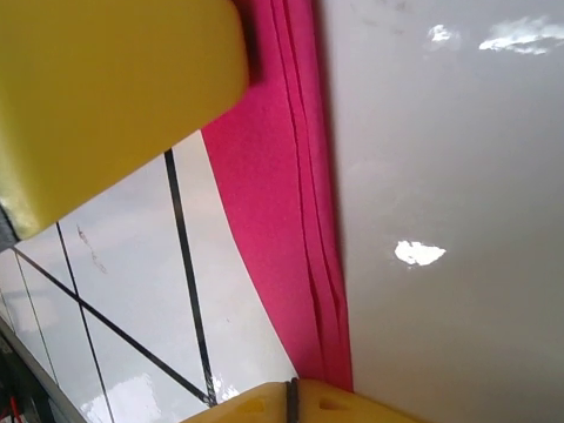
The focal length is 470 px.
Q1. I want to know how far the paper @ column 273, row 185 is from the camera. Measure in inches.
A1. 3.1in.

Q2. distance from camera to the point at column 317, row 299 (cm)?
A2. Roughly 8.0cm.

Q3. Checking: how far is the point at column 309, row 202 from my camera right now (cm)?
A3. About 7.4cm.

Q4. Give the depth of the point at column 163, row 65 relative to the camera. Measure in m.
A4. Around 0.063m.

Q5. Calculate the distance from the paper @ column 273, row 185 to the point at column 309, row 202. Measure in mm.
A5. Somewhere around 8mm.

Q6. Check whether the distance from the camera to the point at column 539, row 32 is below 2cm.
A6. no

